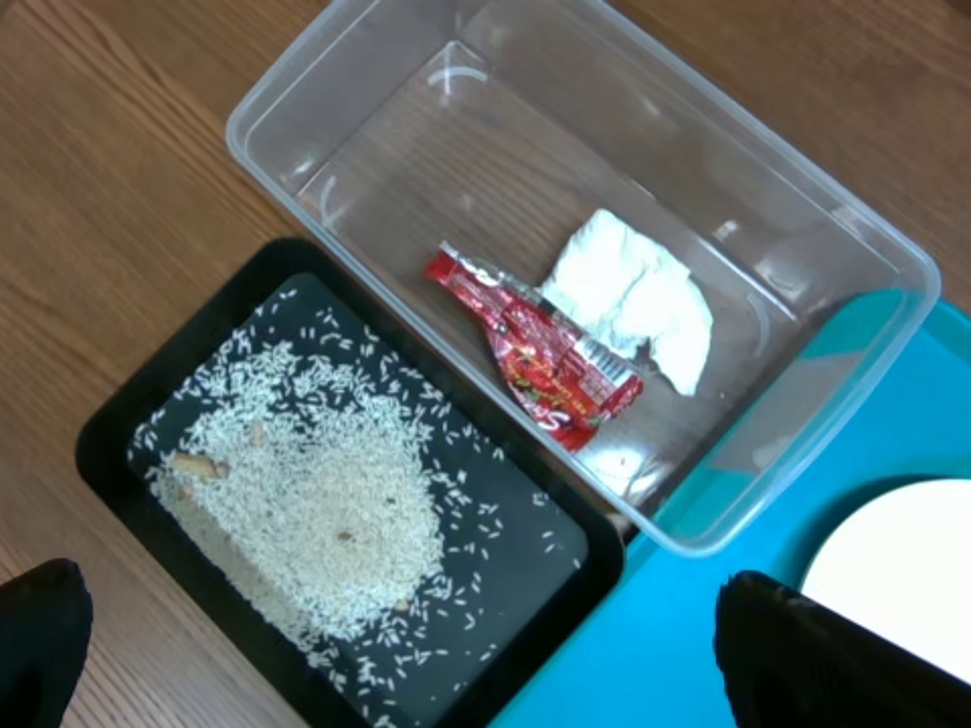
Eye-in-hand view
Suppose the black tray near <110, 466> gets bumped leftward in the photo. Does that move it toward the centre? no
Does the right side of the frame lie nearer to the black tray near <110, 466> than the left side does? no
